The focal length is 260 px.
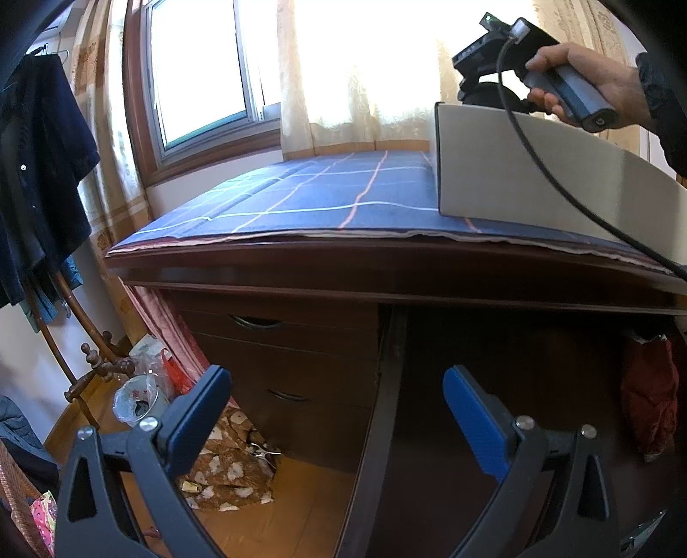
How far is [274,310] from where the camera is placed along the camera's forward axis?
27.2 cm

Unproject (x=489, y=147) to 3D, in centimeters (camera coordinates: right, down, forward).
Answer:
(10.4, -10.0, 13.6)

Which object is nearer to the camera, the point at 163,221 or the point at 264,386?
the point at 163,221

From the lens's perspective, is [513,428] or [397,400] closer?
[513,428]

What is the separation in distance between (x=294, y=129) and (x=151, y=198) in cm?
82.0

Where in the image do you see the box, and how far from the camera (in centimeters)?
(536, 172), 13.1 centimeters

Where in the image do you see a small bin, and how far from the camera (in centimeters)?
(137, 399), 68.8 centimeters

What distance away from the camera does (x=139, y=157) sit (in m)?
0.823

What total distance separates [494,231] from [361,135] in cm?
59.2

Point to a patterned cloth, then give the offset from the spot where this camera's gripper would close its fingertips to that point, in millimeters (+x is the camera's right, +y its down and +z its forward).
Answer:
(231, 464), offset (-293, 441, 448)

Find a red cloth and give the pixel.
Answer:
(648, 404)

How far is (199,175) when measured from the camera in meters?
0.822

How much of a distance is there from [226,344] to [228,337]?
23 mm

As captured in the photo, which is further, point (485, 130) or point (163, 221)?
point (163, 221)

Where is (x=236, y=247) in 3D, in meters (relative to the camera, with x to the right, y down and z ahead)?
(-0.075, -0.035, 0.186)

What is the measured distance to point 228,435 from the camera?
631mm

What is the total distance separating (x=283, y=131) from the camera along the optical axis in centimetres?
64.4

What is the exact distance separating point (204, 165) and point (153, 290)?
0.691 metres

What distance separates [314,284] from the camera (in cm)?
19.3

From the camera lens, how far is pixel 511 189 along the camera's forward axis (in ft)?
0.486

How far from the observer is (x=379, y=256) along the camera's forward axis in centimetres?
16.3
